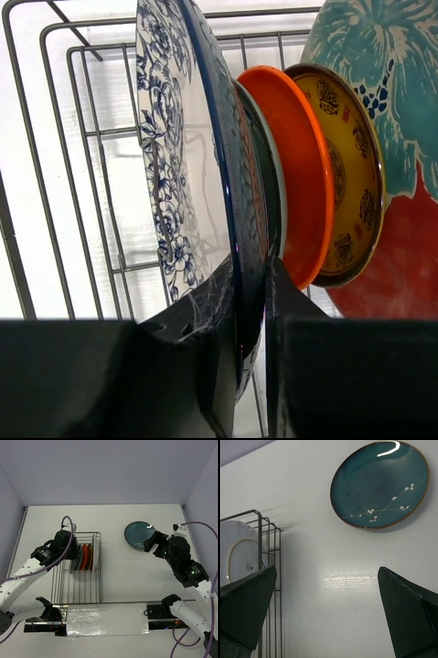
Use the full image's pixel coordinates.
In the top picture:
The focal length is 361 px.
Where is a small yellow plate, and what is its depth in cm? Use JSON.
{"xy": [351, 175], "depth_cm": 20.8}
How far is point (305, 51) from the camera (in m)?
0.252
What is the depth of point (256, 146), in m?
0.178
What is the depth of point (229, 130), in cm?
11.2
